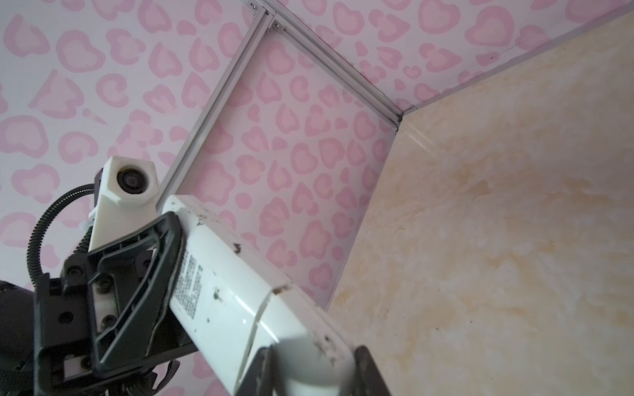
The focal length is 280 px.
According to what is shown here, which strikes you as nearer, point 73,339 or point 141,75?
point 73,339

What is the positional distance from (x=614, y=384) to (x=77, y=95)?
0.79 metres

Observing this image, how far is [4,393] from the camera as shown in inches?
7.25

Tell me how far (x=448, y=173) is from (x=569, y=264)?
224 mm

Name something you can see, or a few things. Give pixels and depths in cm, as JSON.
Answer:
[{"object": "remote control", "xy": [231, 281], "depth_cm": 11.2}]

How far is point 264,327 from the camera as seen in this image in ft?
0.33

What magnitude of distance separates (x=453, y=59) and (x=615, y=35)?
0.24m

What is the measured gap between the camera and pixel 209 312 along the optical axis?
0.395 feet

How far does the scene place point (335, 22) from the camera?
61.2cm

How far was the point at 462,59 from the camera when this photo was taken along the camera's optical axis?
557 millimetres

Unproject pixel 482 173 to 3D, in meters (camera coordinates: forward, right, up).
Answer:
(0.427, 0.248, 0.034)

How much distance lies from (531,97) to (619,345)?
0.32 m

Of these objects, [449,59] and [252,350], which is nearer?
[252,350]

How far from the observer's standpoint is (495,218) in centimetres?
37.4

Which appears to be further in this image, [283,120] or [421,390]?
[283,120]

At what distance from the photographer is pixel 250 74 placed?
0.63m

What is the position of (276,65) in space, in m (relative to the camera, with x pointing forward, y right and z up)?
(0.657, -0.096, 0.290)

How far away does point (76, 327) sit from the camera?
147mm
